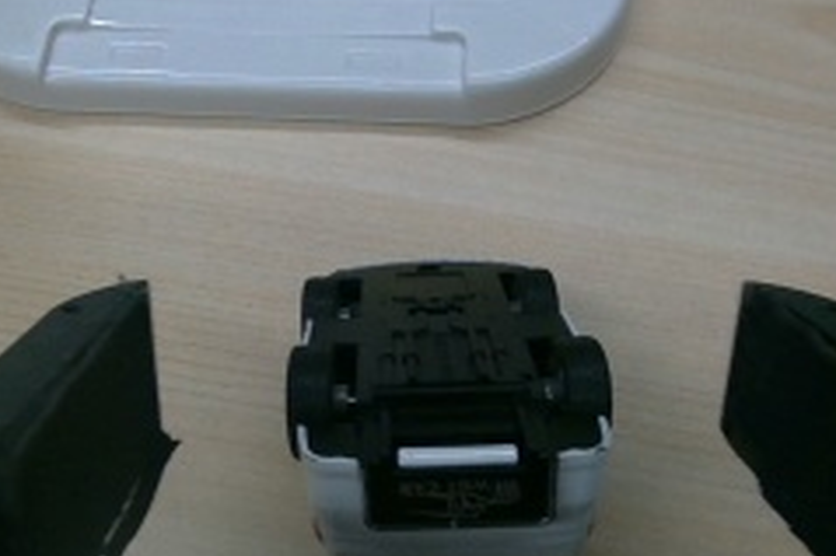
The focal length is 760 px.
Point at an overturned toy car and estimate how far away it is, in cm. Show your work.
Position in the image: (445, 438)
Opposite edges: (288, 442), (610, 442)
Apparent size = 610 - 288 = 322 px
Actual size ≈ 3.4 cm
Distance from the camera = focal length × actual size / apparent size = 760 × 3.4 / 322 = 8.0 cm
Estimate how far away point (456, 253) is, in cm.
15.9
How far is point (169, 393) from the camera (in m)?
0.15
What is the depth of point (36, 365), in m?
0.07
